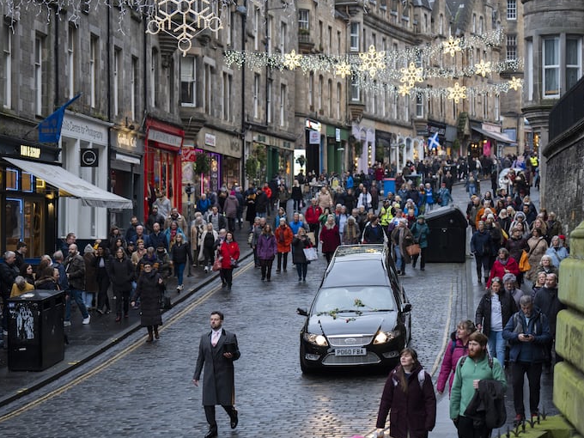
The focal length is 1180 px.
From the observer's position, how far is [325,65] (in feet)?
147

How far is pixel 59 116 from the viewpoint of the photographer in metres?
30.9

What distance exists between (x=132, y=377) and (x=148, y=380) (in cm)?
45

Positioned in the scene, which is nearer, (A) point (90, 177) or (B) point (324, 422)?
(B) point (324, 422)

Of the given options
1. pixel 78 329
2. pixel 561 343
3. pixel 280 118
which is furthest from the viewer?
pixel 280 118

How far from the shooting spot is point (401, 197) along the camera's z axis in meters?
44.1

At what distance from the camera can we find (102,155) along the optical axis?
129 ft

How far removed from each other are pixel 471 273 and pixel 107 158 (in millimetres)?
13918

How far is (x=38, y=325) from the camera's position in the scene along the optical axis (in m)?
20.1

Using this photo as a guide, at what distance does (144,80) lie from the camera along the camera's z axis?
43.2 m

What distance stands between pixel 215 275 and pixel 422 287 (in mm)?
6568

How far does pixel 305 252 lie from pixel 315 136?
37183 millimetres

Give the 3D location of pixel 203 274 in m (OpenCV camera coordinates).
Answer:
(-2.54, 1.58, 33.73)

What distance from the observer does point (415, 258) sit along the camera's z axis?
110ft

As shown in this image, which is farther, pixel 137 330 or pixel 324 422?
pixel 137 330

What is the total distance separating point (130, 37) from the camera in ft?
137

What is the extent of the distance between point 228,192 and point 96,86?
8175 millimetres

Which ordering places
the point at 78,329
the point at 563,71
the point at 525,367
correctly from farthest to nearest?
the point at 563,71
the point at 78,329
the point at 525,367

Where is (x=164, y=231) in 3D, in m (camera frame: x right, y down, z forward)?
(-3.61, 0.35, 33.44)

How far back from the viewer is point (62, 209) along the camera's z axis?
3581cm

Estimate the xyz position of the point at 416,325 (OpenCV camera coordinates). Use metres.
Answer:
(2.52, 2.16, 23.89)

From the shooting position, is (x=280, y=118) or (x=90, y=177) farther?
(x=280, y=118)

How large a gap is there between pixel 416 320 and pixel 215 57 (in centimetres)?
2858
